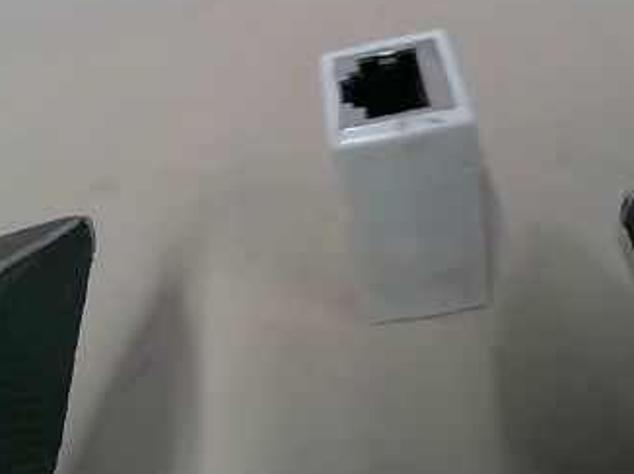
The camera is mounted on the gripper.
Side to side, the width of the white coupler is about 1.7 centimeters.
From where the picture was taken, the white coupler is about 9.4 centimeters away.
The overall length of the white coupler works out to 3.9 centimeters.
